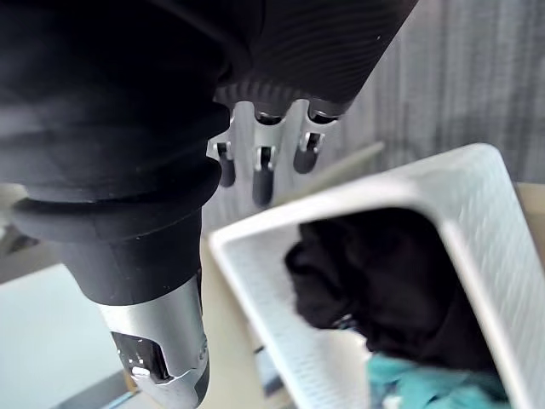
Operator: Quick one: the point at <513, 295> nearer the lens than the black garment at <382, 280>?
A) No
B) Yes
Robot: B) Yes
